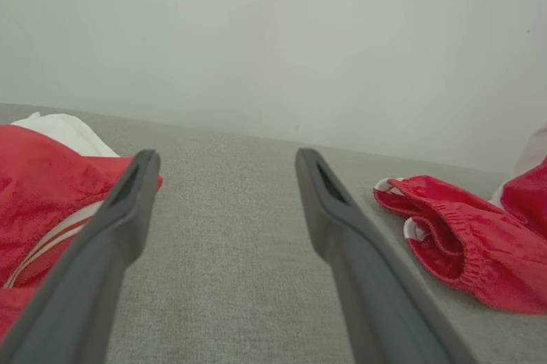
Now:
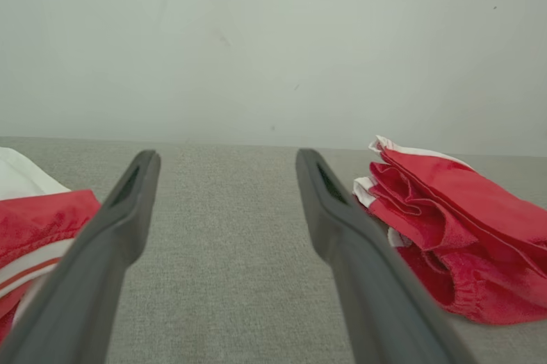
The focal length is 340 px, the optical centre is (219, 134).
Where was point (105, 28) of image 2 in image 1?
[151, 18]
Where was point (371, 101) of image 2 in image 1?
[396, 111]
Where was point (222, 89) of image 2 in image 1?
[253, 85]
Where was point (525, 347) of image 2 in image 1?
[517, 337]
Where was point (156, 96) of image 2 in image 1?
[190, 85]
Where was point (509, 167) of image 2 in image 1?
hidden
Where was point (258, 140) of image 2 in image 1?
[282, 137]
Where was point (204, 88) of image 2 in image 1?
[237, 83]
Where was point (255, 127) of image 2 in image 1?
[281, 124]
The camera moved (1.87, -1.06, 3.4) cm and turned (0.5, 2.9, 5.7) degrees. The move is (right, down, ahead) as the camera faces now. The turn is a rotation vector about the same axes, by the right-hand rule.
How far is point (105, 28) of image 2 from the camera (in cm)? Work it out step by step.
In image 1: (151, 18)
Lens distortion: small
Corrected for the turn = (151, 18) rotated by (-0.5, -2.9, -5.7) degrees = (122, 28)
Parallax in x = 122 - 105 = 17 px
Pixels from centre = 122 - 219 = -97 px
Depth = (focal length * move right - pixels from centre * move ahead) / parallax = (340 * 1.87 - (-97) * 3.4) / 17 = (635.8 - (-329.8)) / 17 = 965.6 / 17 = 56.8 cm
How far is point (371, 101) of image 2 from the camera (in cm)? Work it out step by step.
In image 1: (396, 111)
Lens distortion: small
Corrected for the turn = (396, 111) rotated by (-0.5, -2.9, -5.7) degrees = (372, 98)
Parallax in y = 98 - 101 = -3 px, too small to triangulate
Depth by eye ≈ 70.1 cm
